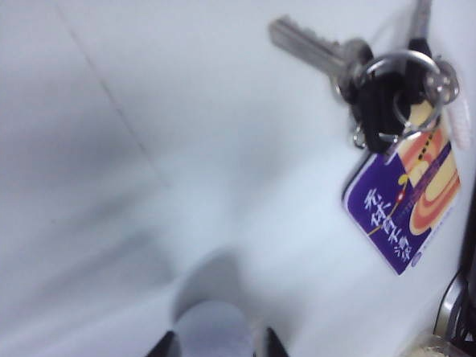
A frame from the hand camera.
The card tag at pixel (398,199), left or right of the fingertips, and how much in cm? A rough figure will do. 8 centimetres to the right
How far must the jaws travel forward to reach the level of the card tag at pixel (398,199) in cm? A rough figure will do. 9 centimetres
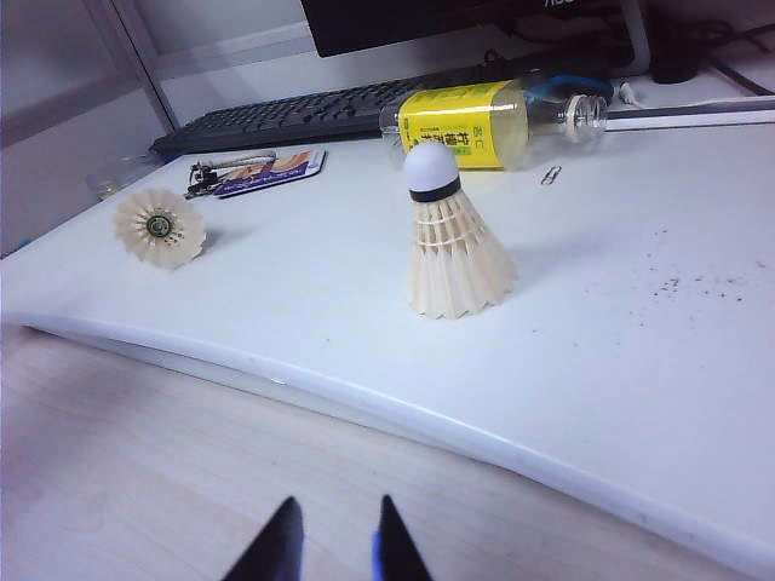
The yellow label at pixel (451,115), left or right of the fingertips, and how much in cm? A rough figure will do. 4 centimetres to the right
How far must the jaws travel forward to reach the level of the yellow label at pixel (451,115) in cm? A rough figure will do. 36 centimetres
